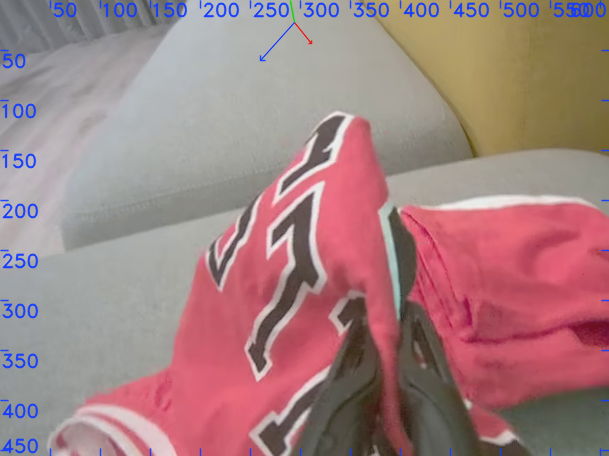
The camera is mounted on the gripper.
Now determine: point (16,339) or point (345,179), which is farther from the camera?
point (16,339)
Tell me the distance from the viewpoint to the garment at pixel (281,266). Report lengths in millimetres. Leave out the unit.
109
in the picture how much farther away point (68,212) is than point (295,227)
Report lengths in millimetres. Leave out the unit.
473
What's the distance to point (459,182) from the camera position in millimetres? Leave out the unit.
376
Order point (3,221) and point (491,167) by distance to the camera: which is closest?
point (491,167)
